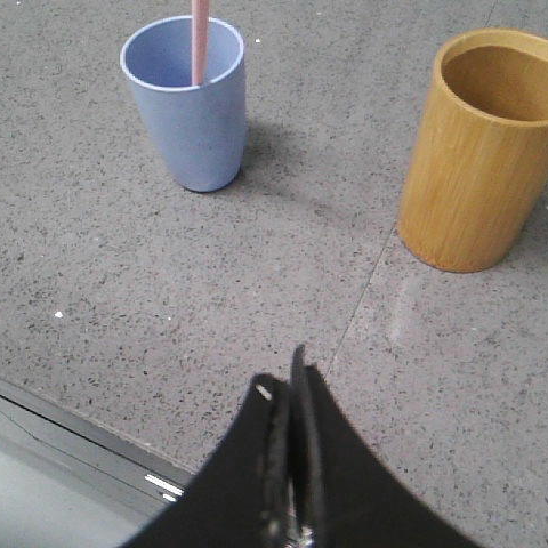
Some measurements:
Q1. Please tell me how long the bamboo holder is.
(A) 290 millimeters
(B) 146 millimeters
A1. (B) 146 millimeters

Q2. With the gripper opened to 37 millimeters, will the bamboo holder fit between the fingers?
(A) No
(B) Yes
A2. (A) No

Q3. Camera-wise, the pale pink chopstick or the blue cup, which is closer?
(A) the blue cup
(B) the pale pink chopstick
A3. (B) the pale pink chopstick

